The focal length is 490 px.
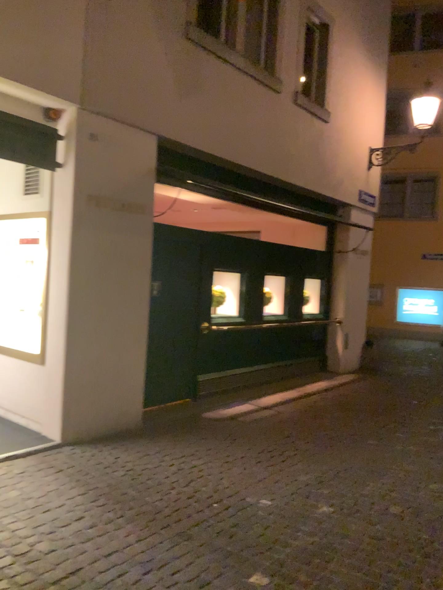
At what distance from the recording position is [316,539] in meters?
3.11

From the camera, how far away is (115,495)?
3596 mm

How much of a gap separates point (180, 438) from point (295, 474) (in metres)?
1.28

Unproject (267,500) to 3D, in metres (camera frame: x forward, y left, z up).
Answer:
(3.65, -0.35, -1.57)

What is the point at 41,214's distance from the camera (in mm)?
4660

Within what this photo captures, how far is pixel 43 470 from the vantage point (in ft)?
12.9

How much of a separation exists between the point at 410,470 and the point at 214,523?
76.8 inches

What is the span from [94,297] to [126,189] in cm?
114

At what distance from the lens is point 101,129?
468 cm

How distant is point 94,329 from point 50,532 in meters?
2.04

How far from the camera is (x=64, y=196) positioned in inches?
180

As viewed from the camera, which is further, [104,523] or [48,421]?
[48,421]

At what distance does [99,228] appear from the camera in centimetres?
474

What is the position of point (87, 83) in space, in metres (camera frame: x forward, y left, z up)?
(4.53, 1.22, 1.89)

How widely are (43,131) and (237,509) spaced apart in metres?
3.55

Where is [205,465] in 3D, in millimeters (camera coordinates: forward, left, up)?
(4254, 131, -1526)

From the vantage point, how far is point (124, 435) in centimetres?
486

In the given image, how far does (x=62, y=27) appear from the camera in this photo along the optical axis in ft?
13.9

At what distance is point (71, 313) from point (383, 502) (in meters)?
3.06

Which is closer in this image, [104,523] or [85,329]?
[104,523]
